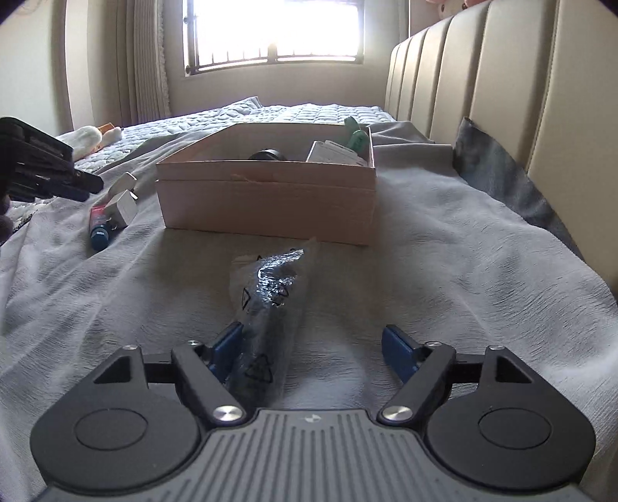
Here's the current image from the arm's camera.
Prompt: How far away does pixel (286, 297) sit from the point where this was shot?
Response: ~0.127 meters

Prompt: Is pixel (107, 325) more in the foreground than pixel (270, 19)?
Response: yes

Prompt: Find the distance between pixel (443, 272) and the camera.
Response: ~0.202 meters

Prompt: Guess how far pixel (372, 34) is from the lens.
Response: ~1.590 meters

